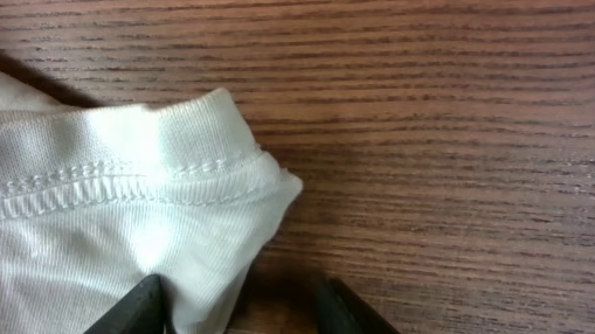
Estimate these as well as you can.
From the wrist camera view, is the white garment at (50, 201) on the gripper's left side? True or false?

true

Depth of the white garment from the viewer? [centimeters]

9.9cm

